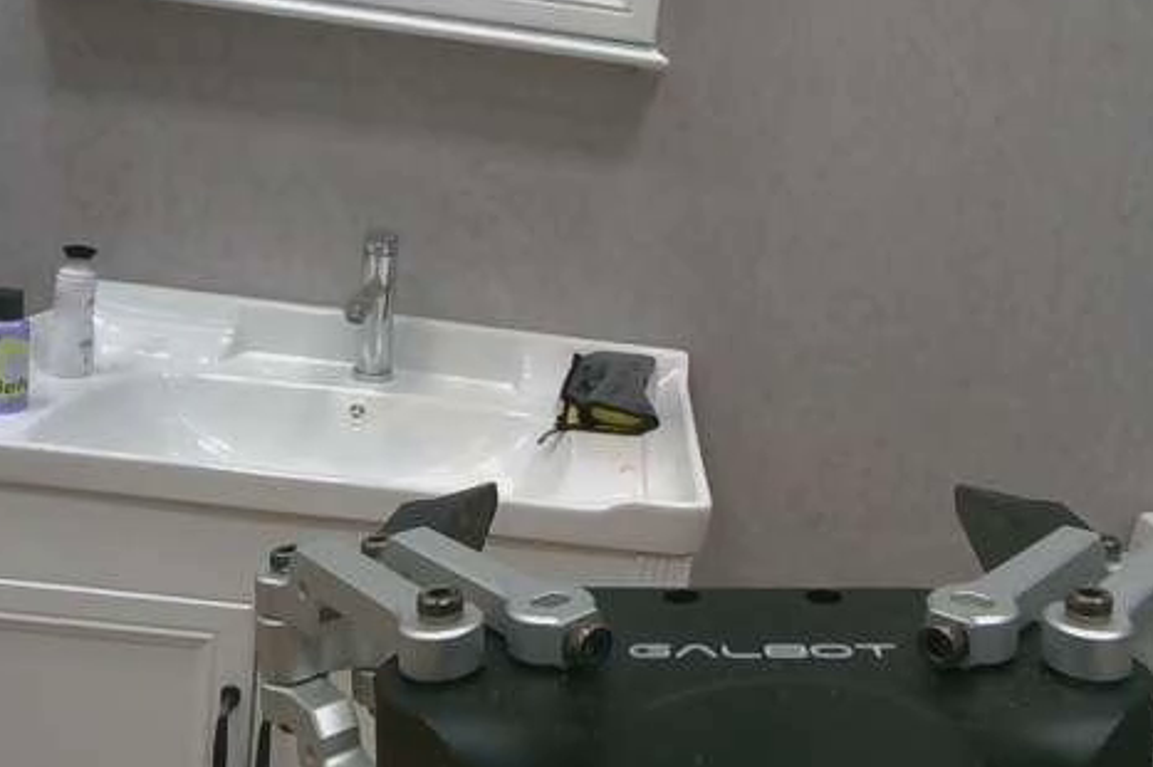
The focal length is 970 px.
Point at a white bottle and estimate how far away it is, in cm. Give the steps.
Position in the image: (68, 342)
Edge pixels: (68, 377), (72, 246)
Span in the image = sqrt((72 - 68)**2 + (377 - 246)**2) = 131 px
Physical span ~ 15.0 cm
Distance from the camera = focal length * physical span / span in the image = 970 * 15.0 / 131 = 111.1 cm
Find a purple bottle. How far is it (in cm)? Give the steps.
Position in the image: (3, 335)
Edge pixels: (2, 288), (2, 414)
Span in the image = 414 - 288 = 126 px
Physical span ~ 12.7 cm
Distance from the camera = focal length * physical span / span in the image = 970 * 12.7 / 126 = 97.8 cm
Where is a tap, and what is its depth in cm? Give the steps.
Position in the image: (372, 310)
Edge pixels: (367, 379), (373, 231)
Span in the image = sqrt((373 - 367)**2 + (379 - 231)**2) = 148 px
Physical span ~ 19.3 cm
Distance from the camera = focal length * physical span / span in the image = 970 * 19.3 / 148 = 126.5 cm
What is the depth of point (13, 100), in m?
1.209
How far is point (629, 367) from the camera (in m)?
1.219
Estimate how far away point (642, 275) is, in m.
1.298
